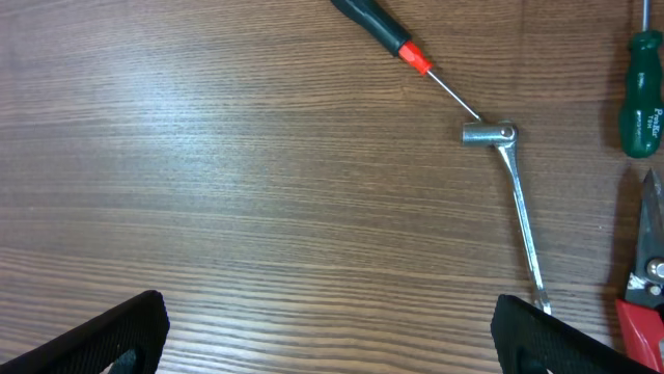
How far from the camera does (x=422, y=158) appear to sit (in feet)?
0.783

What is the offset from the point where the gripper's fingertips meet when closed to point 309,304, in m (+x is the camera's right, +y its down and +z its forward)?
(-0.015, 0.057, 0.165)

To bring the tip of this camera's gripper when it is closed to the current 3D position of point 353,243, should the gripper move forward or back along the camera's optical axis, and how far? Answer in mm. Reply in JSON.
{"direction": "forward", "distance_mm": 156}

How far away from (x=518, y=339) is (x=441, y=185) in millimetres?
162

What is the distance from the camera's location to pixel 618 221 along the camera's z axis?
21.3 centimetres

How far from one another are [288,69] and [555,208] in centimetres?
21.2

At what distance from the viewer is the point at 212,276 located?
0.910ft

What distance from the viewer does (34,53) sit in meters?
0.309

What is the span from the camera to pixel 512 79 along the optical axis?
224 mm

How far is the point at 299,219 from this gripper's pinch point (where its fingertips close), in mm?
167

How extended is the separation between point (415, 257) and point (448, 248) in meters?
0.024

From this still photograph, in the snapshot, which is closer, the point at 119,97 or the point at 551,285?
the point at 551,285

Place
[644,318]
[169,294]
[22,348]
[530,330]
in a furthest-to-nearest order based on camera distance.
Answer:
[22,348] → [169,294] → [644,318] → [530,330]

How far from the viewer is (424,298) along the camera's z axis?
0.792 feet

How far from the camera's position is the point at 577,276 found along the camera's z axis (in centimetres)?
22.0

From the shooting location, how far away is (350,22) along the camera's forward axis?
0.247 metres

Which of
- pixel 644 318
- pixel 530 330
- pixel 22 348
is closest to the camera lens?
pixel 530 330

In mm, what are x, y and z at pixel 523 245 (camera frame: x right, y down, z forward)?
(131, 40, 226)

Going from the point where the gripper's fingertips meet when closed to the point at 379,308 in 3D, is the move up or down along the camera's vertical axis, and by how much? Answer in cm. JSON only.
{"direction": "down", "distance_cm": 5.5}

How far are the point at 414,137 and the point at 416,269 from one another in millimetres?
94

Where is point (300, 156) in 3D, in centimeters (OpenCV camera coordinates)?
(-2.2, -2.2, 25.8)

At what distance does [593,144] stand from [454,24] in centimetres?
12.1

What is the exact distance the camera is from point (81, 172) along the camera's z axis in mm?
302

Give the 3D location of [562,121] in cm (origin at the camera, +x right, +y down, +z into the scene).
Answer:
(15.3, -4.2, 21.9)

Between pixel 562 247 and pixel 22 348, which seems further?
pixel 22 348

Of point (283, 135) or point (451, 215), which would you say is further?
point (283, 135)

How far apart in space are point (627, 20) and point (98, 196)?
0.420 m
